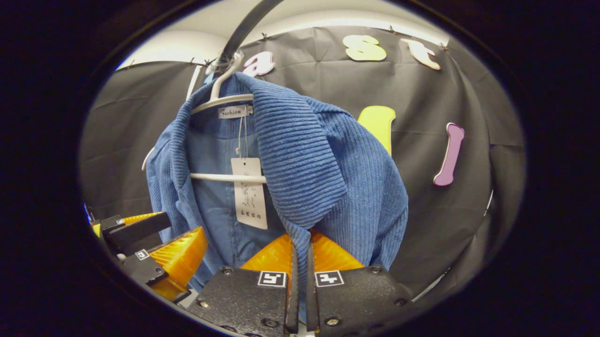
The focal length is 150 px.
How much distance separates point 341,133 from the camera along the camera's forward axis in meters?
0.112

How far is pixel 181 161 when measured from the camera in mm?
133

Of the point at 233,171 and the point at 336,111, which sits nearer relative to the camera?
the point at 336,111

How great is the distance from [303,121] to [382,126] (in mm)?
476

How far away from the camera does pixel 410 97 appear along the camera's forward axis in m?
0.387

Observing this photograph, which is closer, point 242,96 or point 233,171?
point 242,96

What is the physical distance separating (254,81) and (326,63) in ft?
2.043

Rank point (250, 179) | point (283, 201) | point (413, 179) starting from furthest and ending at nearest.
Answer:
point (413, 179) > point (250, 179) > point (283, 201)

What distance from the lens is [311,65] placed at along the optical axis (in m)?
0.516

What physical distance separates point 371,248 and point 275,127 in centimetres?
14.2

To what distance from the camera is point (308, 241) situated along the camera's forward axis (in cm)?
10.7

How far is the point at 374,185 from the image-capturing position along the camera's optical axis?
0.366 ft

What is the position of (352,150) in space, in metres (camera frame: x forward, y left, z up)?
(0.114, -0.041, 0.020)

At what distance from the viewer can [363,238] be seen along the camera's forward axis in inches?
4.29

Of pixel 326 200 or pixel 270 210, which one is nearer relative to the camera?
pixel 326 200

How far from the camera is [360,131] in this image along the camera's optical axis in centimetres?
11.1

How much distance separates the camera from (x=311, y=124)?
105mm

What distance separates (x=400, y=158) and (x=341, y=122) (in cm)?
46.8

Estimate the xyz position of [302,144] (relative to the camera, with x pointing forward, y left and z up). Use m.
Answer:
(0.101, -0.001, 0.022)

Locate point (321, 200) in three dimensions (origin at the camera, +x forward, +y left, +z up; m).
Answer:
(0.107, -0.015, -0.023)

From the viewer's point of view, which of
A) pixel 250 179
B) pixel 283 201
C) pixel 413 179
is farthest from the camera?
pixel 413 179

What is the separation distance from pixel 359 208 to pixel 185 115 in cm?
21.2
